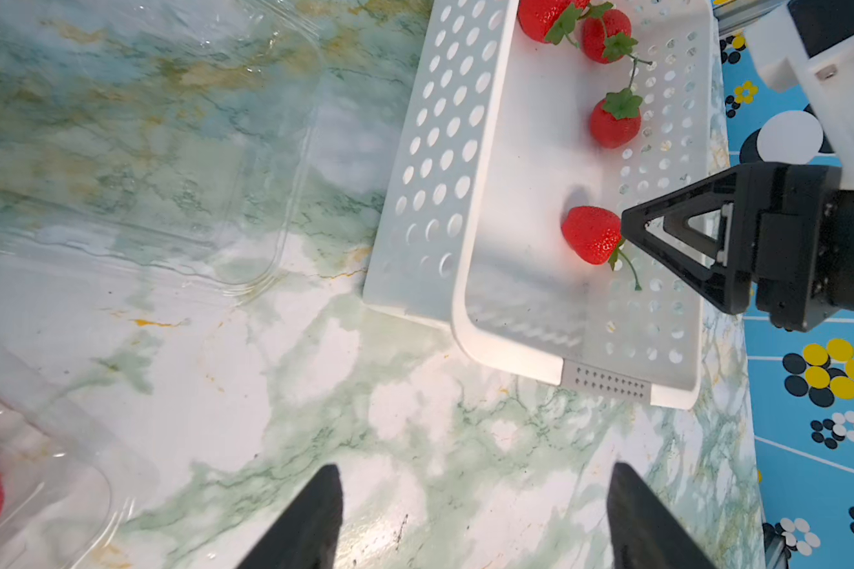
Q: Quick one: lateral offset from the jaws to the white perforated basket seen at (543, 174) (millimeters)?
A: 56 mm to the right or so.
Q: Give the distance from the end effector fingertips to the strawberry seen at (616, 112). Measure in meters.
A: The gap is 0.296 m.
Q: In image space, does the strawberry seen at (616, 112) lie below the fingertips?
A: No.
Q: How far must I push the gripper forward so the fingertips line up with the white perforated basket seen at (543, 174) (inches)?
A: Estimated 9.4 in.
